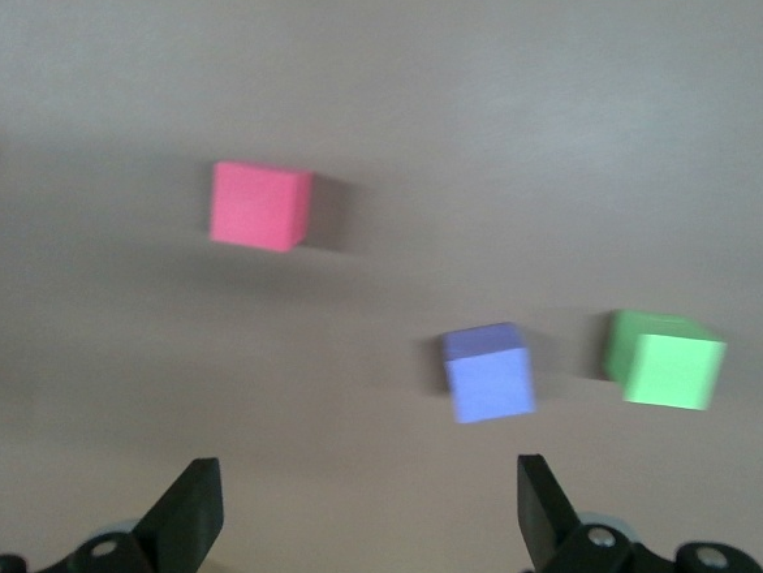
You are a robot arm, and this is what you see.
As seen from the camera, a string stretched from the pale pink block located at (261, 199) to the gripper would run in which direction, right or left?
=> right
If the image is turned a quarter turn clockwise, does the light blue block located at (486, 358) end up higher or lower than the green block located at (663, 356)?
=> higher
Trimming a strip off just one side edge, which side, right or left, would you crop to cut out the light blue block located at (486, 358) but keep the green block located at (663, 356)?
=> left
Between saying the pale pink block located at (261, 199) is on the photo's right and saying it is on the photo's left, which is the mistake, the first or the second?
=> the first
